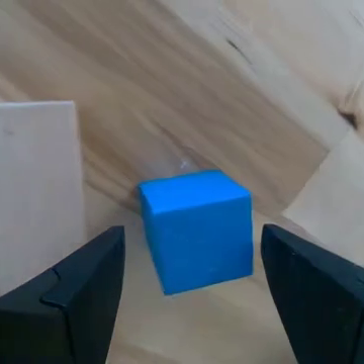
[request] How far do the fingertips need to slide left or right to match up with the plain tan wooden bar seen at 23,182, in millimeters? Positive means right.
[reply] -54
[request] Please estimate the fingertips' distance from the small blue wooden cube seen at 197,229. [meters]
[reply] 0.010
